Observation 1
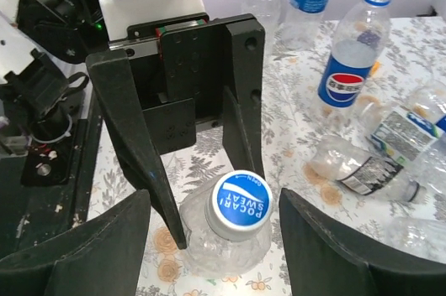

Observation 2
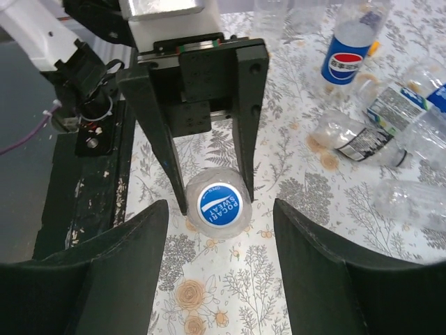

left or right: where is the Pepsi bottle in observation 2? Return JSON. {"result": "right"}
